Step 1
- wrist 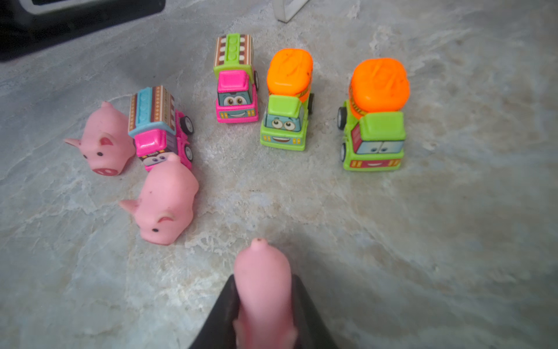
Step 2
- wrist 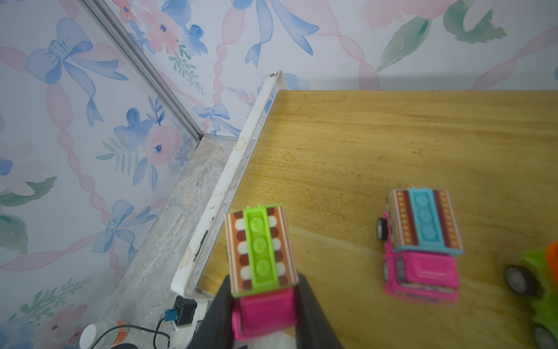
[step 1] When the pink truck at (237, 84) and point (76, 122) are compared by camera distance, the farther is point (76, 122).
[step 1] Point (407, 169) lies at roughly one hundred fifteen millimetres from the camera.
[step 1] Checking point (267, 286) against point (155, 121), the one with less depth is point (267, 286).
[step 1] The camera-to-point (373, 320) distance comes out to ninety-four millimetres.
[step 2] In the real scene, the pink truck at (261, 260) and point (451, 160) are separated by one hundred fifty millimetres, point to point.
